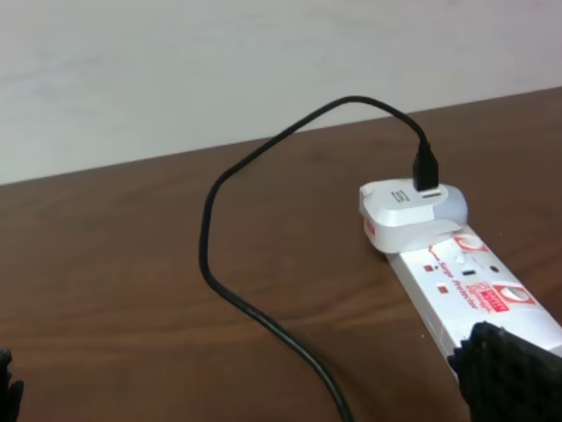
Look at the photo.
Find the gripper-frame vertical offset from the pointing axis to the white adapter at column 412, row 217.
66 millimetres down
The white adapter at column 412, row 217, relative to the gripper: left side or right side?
Right
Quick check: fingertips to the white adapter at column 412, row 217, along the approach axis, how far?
About 224 millimetres
